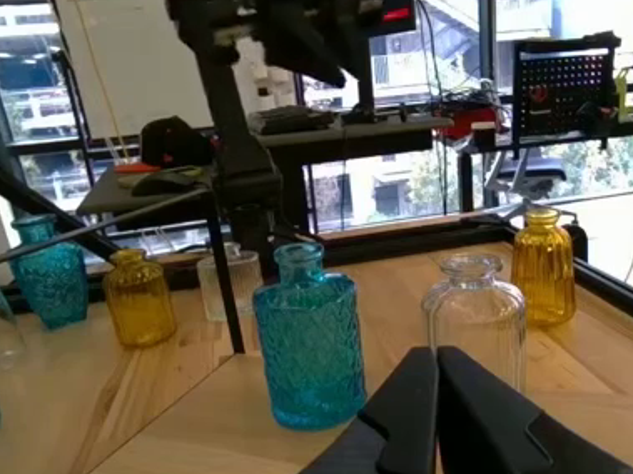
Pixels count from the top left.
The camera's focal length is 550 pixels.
[INFO] the blue vase at pixel (x=304, y=307) depth along approach from the jaw tips: 20 cm
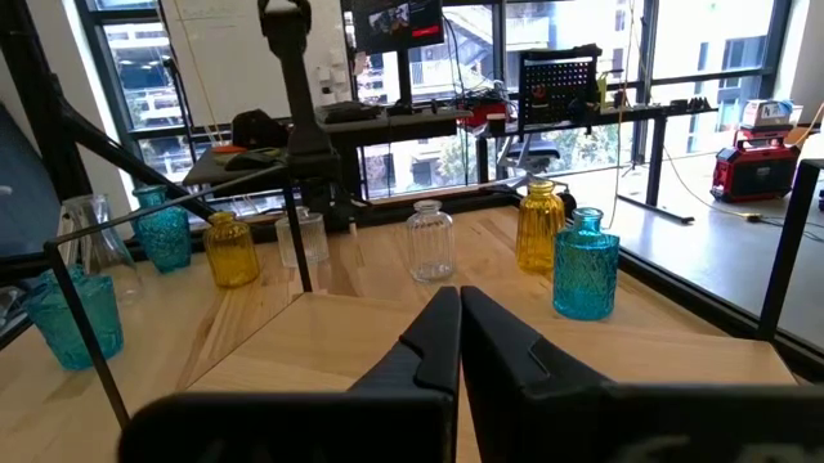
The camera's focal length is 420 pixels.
[INFO] the amber vase at pixel (x=542, y=220) depth along approach from the jaw tips: 41 cm
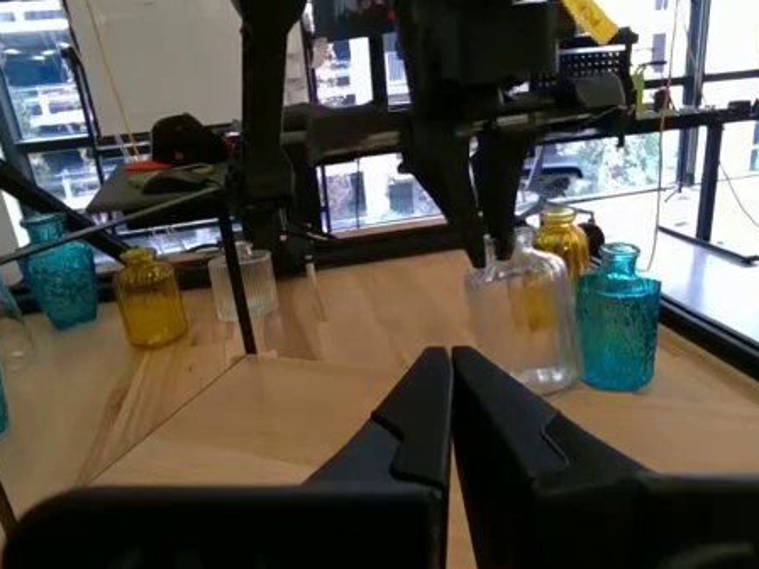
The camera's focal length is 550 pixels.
[INFO] the amber vase at pixel (x=563, y=239) depth along approach from the jaw tips: 41 cm
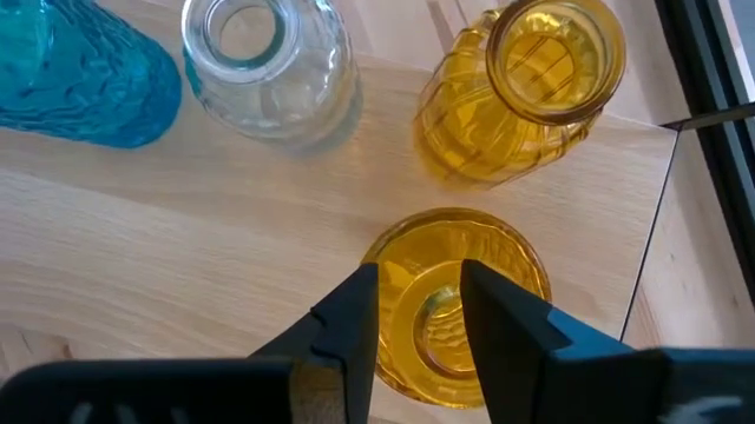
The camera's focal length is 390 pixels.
[INFO] the blue vase at pixel (x=90, y=80) depth along approach from the jaw tips: 6 cm
